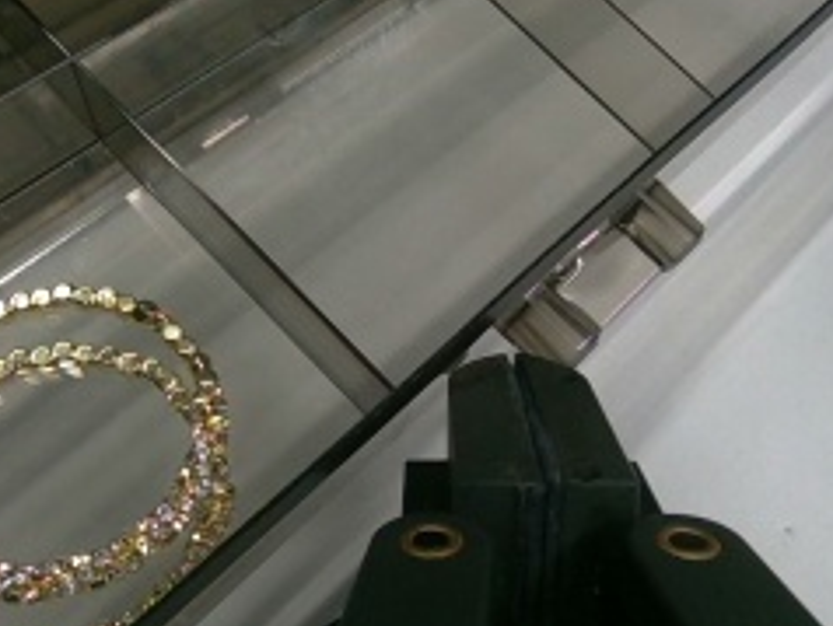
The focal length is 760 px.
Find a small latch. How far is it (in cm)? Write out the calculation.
Pixel: (561, 323)
Edge pixels: (575, 251), (627, 303)
Span in pixels = √((627 - 575)² + (303 - 251)²) = 74 px
Real span ≈ 1.5 cm
Depth = focal length × real span / span in pixels = 760 × 1.5 / 74 = 15.4 cm
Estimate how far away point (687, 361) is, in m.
0.145
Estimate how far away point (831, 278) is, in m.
0.154
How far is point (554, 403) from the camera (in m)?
0.091
